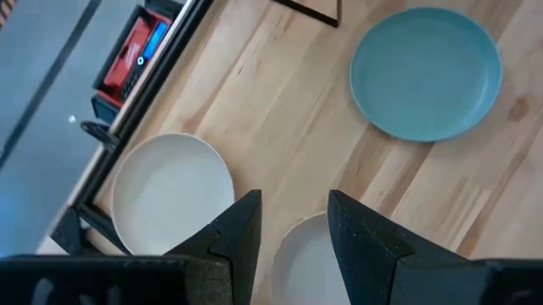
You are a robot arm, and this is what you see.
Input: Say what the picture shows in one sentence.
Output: A black two-fingered gripper is held above a light wooden tabletop with round plates on it, some pale and one teal.
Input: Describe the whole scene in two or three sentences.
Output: The view looks down past black gripper fingers at a light wooden surface holding two pale round dishes and a teal one. A black frame runs along the table's edge, with a red and black device beside it. Beyond the edge is a grey-blue floor with a dark line across it.
Input: How much space is there between your fingertips and the cream plate located at (x=170, y=191)?
Output: 36.9 centimeters.
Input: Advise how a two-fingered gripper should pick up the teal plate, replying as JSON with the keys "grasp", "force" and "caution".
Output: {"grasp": "pinch the rim with one finger on each side of the edge", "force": "gentle but firm", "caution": "keep it level and lift slowly, as it may be breakable or slip"}
